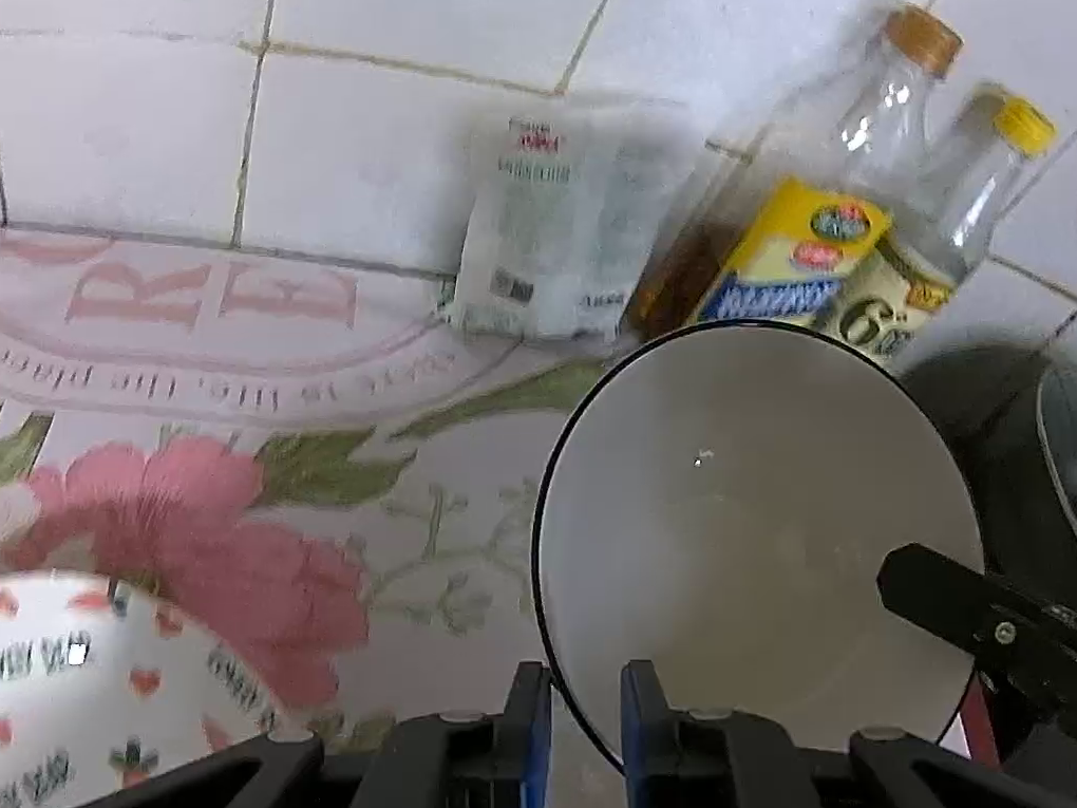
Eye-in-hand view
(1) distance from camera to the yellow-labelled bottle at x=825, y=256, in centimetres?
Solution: The camera is 39.4 cm from the yellow-labelled bottle at x=825, y=256.
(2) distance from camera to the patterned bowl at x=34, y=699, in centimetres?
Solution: The camera is 23.8 cm from the patterned bowl at x=34, y=699.
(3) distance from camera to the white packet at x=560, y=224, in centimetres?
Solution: The camera is 38.4 cm from the white packet at x=560, y=224.
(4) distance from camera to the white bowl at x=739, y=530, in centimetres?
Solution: The camera is 20.2 cm from the white bowl at x=739, y=530.
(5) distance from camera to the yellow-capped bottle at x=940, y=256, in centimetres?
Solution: The camera is 40.9 cm from the yellow-capped bottle at x=940, y=256.
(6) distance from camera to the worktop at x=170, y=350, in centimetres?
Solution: The camera is 36.1 cm from the worktop at x=170, y=350.
